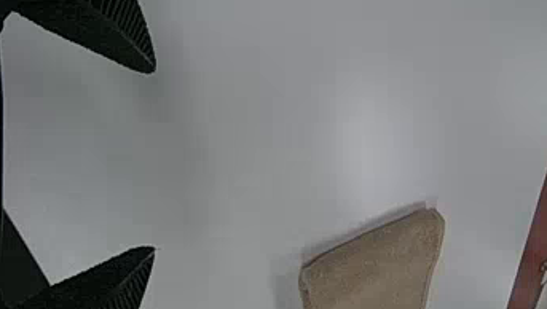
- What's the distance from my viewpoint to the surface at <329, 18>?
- 24.8 cm
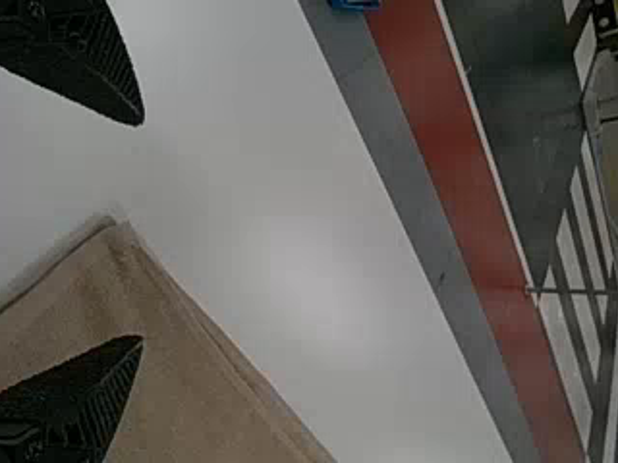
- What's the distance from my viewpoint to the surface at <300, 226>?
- 45.4 cm
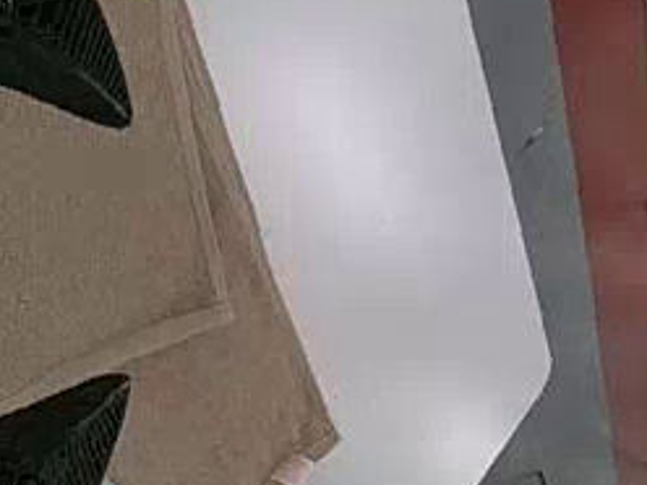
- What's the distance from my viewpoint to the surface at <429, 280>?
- 56.1 cm
